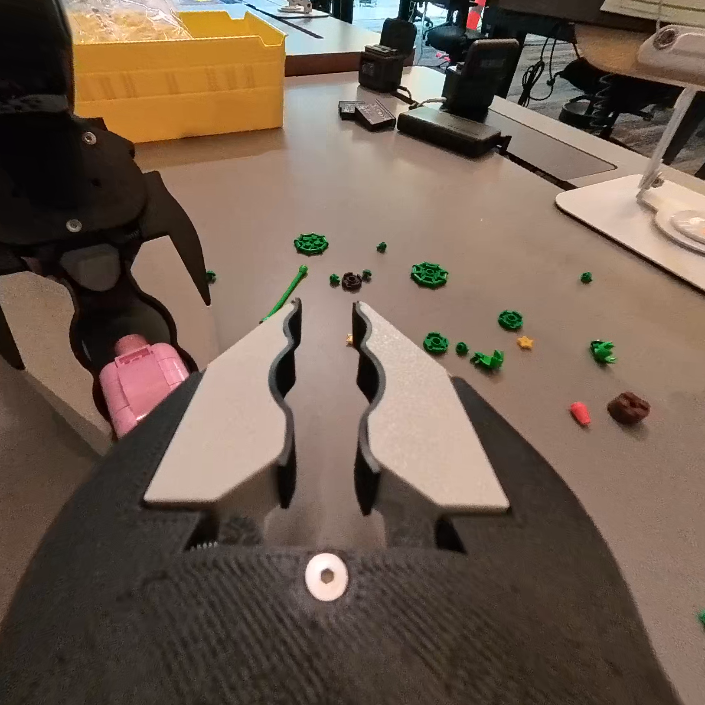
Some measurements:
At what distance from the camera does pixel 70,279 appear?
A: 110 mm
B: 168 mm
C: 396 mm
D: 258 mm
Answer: B
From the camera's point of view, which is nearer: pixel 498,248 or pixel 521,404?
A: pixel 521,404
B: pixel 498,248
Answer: A
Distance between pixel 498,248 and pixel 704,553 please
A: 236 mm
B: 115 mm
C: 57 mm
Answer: A
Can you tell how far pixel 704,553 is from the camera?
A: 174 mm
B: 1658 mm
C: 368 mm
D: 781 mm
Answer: A
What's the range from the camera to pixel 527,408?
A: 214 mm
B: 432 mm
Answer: A
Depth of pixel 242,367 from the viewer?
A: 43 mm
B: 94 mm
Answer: B
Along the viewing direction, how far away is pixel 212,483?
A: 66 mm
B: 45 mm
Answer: A
